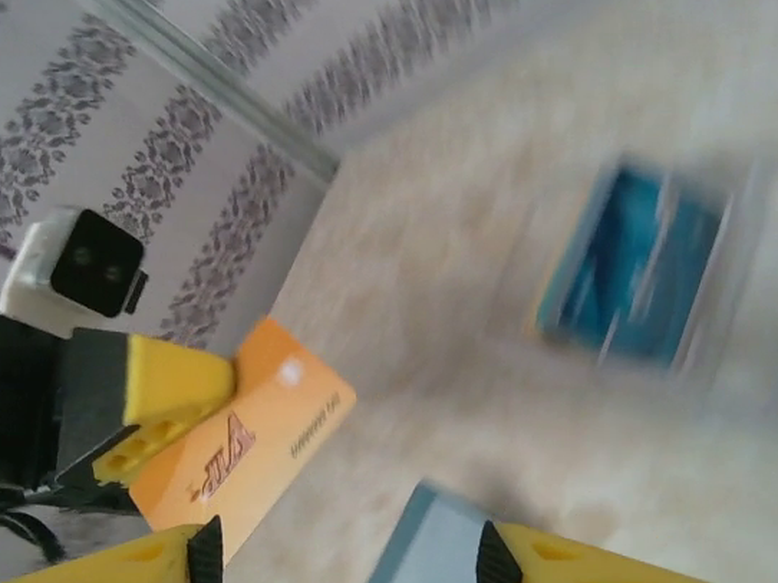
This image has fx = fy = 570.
The Euclidean distance from the gripper fingertips to the orange-tan card near [236, 464] is 4.3 inches.
